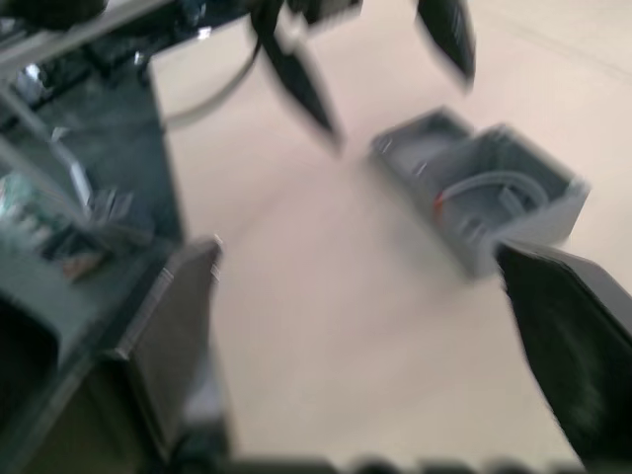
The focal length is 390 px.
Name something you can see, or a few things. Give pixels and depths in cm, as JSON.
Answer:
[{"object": "box", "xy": [500, 197], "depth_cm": 26.7}]

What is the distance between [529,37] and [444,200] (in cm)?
26.0

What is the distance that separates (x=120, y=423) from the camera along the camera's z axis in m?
0.061

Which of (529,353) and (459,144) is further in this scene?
(459,144)

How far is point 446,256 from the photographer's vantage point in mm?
258

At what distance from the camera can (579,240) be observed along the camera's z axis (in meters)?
0.241

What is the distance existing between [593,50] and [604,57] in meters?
0.015

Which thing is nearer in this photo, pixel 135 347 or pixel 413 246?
pixel 135 347

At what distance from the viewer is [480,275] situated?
0.779 ft

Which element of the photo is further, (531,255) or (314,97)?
(314,97)

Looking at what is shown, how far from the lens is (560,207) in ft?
0.705

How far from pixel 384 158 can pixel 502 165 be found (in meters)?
0.089

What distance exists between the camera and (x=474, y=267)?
23.3 cm

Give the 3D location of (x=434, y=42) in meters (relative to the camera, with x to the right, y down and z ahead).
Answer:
(0.069, -0.109, 0.219)

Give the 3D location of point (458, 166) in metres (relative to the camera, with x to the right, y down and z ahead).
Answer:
(0.105, -0.049, 0.281)

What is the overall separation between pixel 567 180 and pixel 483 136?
6.5 cm

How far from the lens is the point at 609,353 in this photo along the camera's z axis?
0.201ft

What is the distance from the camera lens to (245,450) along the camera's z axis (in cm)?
21.3
